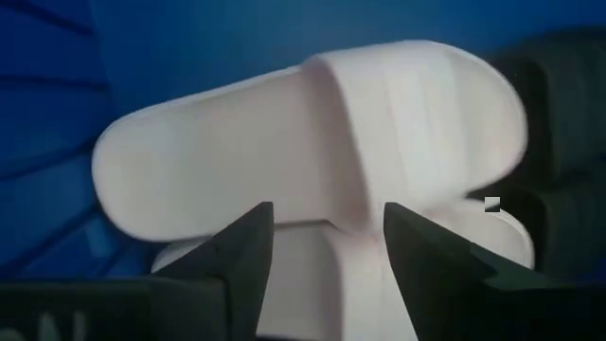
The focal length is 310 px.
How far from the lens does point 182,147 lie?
0.531ft

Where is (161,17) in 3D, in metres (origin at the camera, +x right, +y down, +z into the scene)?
(-0.092, -0.099, 0.198)

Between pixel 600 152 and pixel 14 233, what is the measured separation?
0.330 meters

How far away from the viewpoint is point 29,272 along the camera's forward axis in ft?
0.345

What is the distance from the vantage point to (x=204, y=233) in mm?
171

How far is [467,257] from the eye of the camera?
65mm

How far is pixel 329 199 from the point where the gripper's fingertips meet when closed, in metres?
0.067

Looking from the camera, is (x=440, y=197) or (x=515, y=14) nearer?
(x=440, y=197)

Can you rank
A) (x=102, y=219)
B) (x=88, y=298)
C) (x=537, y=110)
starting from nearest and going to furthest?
1. (x=88, y=298)
2. (x=102, y=219)
3. (x=537, y=110)

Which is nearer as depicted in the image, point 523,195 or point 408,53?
point 408,53

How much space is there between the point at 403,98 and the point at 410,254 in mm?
97

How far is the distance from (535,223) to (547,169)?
39 mm

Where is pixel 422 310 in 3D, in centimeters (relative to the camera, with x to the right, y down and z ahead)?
(3.1, 3.6, 7.8)

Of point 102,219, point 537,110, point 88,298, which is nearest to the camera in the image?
point 88,298

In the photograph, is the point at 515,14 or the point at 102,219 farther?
the point at 515,14

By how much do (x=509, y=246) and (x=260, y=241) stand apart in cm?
18.9

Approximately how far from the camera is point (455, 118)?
0.566ft

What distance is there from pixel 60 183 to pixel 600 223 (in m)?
0.343

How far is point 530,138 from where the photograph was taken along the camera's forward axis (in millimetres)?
210

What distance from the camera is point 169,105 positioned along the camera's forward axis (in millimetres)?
159

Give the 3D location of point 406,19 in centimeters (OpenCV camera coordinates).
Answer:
(7.7, -11.0, 22.3)

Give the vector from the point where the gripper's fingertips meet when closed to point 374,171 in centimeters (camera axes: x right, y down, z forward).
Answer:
(2.7, -1.7, 4.8)

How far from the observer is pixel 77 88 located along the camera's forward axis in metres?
0.156

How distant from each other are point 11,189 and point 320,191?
13.2 cm

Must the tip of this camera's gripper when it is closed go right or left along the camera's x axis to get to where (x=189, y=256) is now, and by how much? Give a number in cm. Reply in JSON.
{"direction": "left", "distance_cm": 3.5}

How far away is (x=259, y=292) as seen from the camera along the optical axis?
0.283 feet

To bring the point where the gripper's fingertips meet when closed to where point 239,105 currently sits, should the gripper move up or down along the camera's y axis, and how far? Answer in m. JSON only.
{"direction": "up", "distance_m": 0.052}
